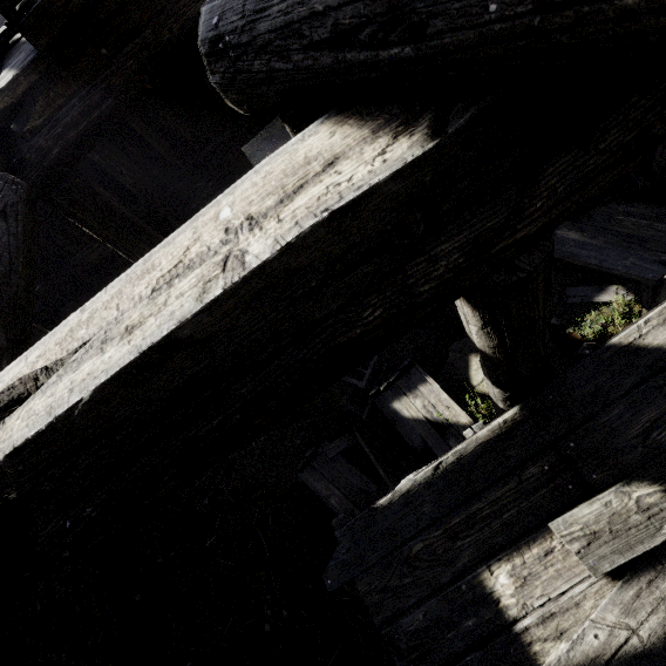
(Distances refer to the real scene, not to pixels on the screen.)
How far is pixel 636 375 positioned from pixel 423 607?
2.59 m

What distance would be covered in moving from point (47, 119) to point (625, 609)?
6.42m

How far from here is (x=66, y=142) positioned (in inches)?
152

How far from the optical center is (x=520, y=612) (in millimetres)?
2901

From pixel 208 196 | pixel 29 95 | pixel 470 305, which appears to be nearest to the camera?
pixel 470 305

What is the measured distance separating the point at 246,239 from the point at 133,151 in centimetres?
710

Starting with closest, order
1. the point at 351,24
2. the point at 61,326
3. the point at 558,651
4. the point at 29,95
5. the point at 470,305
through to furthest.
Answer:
the point at 351,24
the point at 61,326
the point at 470,305
the point at 558,651
the point at 29,95

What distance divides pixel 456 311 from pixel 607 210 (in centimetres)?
283

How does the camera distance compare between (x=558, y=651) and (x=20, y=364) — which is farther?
(x=558, y=651)

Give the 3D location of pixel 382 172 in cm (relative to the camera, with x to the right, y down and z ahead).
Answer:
(14, -46, 107)

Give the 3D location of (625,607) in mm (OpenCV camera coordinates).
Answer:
(1980, 1856, 2627)

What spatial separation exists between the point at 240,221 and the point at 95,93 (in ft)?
12.7

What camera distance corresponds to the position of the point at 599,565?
2700 millimetres

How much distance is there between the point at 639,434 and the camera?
2976mm

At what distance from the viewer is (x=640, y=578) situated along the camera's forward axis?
2.68 m

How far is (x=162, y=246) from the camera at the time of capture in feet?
4.33

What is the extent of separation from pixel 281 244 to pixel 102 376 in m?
0.70

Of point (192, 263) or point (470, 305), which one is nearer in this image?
point (192, 263)

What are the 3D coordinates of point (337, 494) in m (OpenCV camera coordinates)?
(0.06, 2.51, 5.98)

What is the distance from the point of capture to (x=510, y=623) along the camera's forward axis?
2.90m

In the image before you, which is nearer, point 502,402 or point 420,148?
point 420,148

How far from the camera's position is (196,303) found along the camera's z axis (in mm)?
1143

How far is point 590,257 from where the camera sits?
551 centimetres
